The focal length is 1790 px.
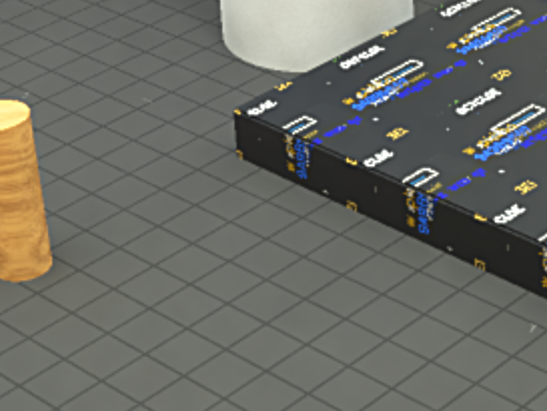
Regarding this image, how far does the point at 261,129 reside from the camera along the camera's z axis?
0.611 meters

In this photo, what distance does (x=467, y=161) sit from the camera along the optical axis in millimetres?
576

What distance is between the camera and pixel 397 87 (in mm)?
624

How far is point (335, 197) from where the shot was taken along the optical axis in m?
0.596

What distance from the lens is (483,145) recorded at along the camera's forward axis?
0.585m

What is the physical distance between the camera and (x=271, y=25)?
0.674 m

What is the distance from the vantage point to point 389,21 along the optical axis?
0.681 metres

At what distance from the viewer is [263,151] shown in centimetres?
61.5

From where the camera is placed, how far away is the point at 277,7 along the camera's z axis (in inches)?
26.32
